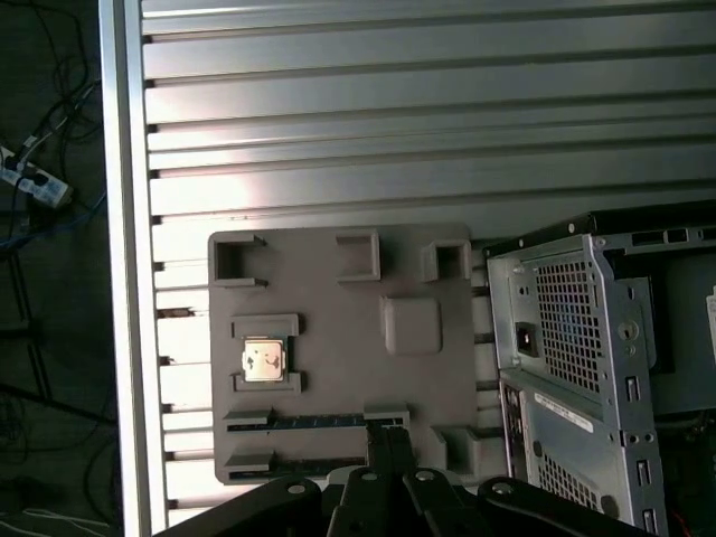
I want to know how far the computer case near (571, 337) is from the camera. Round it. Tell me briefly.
About 27 cm from the camera.
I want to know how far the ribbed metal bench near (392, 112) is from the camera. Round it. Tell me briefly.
About 38 cm from the camera.
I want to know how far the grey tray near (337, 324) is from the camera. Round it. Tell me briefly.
About 37 cm from the camera.
